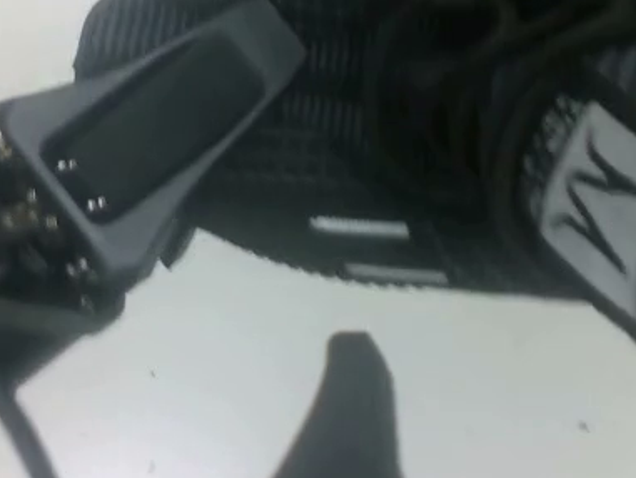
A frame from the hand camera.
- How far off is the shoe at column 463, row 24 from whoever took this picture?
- Roughly 21.7 cm.
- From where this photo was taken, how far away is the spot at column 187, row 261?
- Around 55.6 cm.
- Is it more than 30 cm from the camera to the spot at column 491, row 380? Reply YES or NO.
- YES
